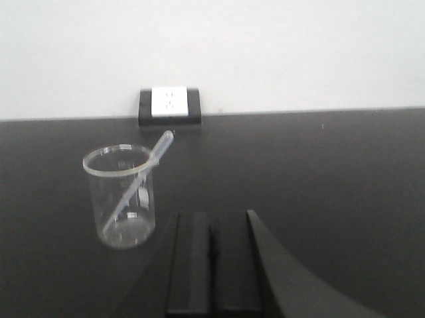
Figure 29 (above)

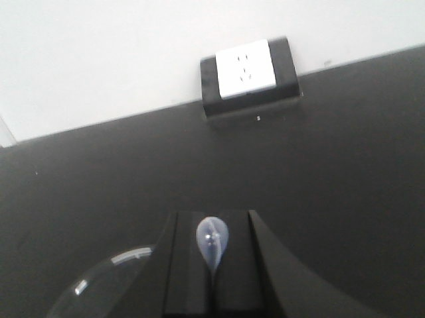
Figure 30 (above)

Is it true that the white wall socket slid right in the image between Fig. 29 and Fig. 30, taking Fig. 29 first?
yes
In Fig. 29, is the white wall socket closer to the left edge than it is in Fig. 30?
yes
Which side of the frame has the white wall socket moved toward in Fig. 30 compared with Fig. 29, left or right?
right
